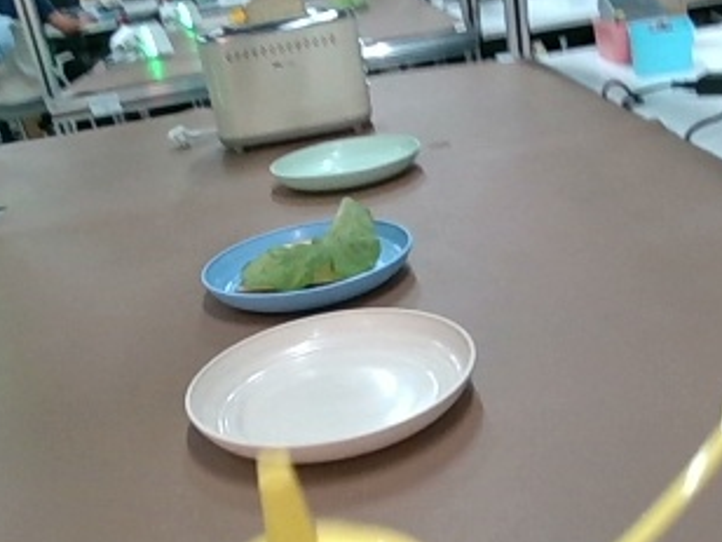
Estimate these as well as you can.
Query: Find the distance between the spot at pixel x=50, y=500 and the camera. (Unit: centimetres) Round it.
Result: 56 centimetres
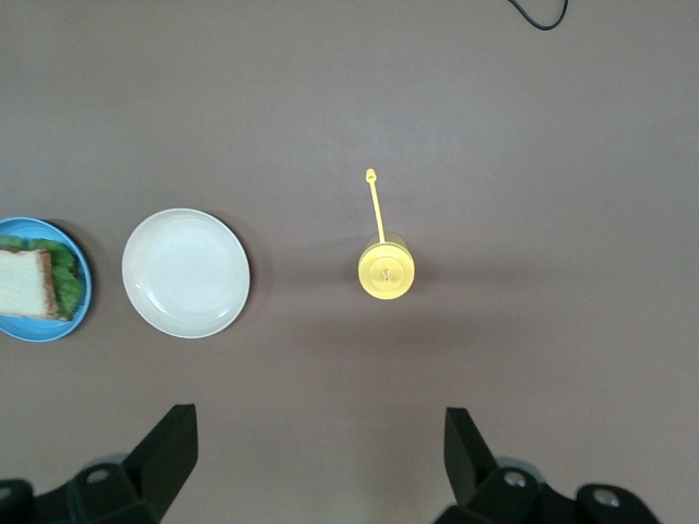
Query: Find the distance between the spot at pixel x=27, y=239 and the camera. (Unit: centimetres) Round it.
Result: 66 centimetres
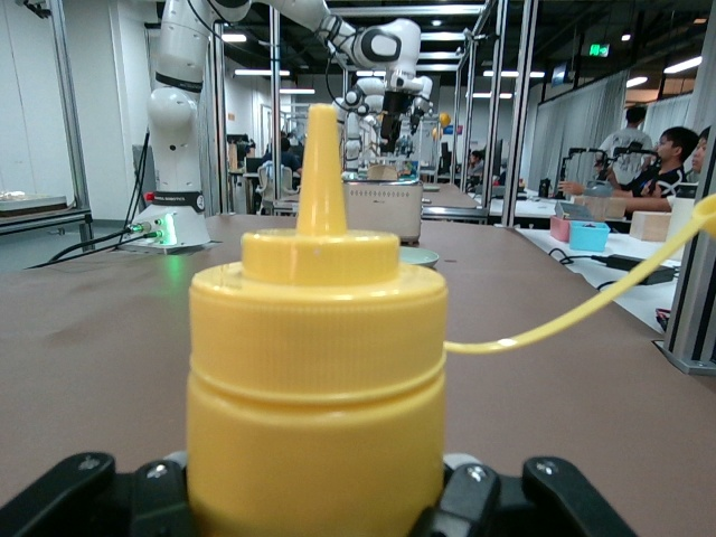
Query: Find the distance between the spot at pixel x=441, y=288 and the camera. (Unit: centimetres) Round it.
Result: 9 centimetres
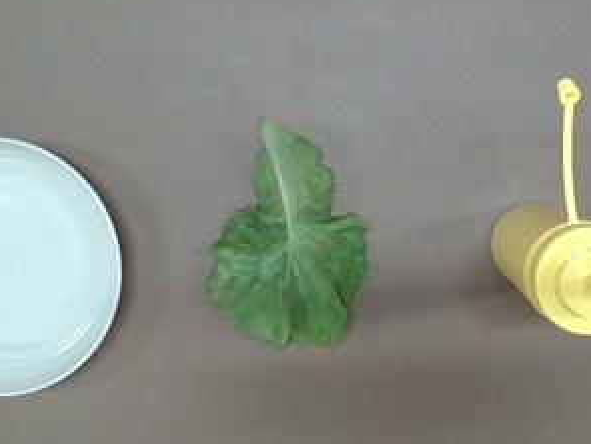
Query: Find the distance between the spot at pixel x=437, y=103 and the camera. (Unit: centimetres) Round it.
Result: 58 centimetres
